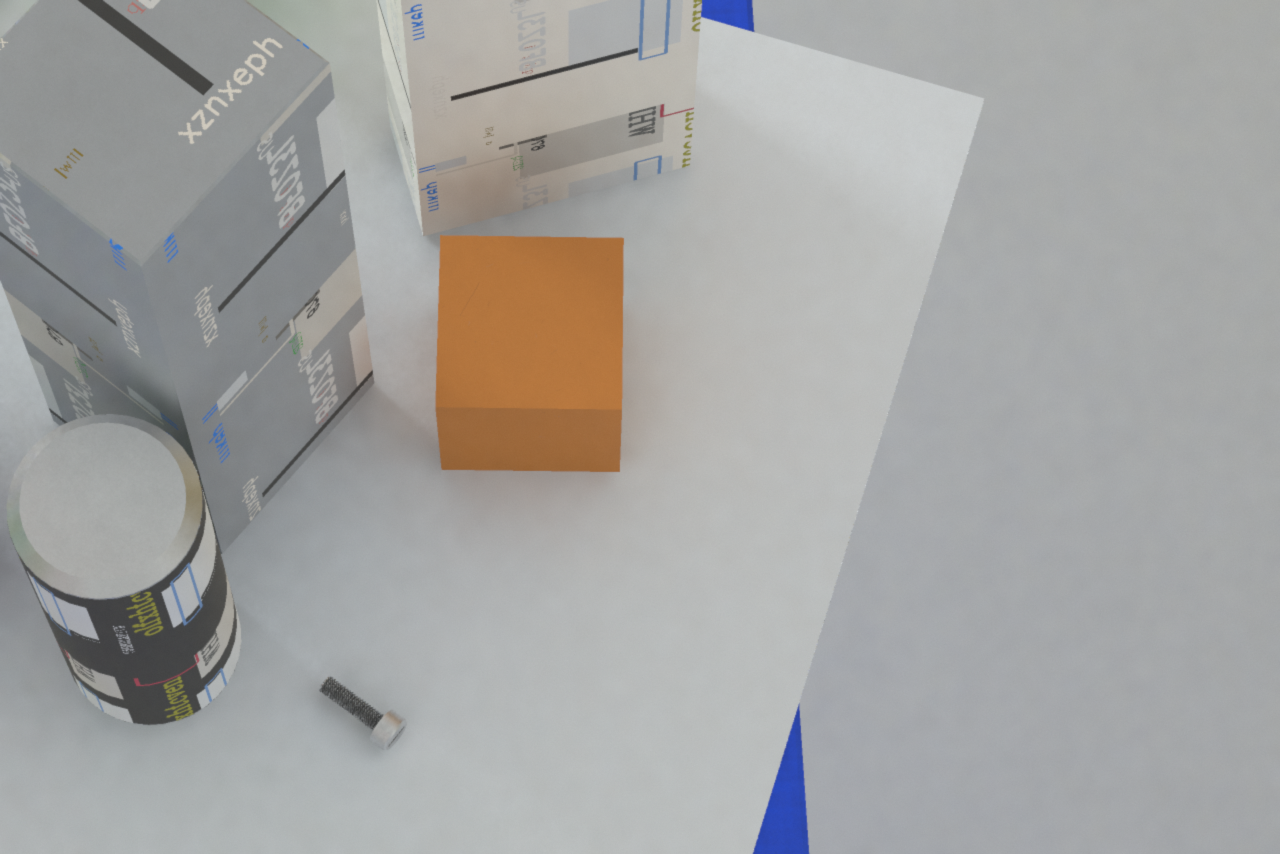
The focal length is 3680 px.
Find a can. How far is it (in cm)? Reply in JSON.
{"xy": [126, 567], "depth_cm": 98.8}
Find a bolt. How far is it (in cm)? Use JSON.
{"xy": [366, 714], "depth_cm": 110.6}
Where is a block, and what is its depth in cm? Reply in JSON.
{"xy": [530, 353], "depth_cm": 109.6}
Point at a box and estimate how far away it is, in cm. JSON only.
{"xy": [182, 233], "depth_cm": 92.6}
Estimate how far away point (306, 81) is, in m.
0.934
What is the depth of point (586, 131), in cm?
113.0
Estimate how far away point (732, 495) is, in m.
1.140
